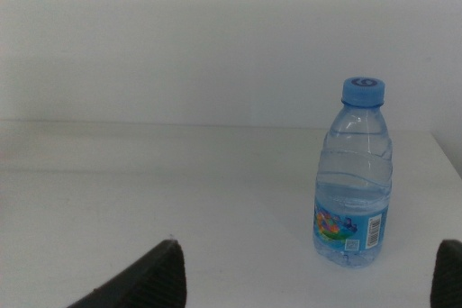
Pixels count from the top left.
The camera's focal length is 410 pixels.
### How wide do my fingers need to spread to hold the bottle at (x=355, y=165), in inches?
2.4

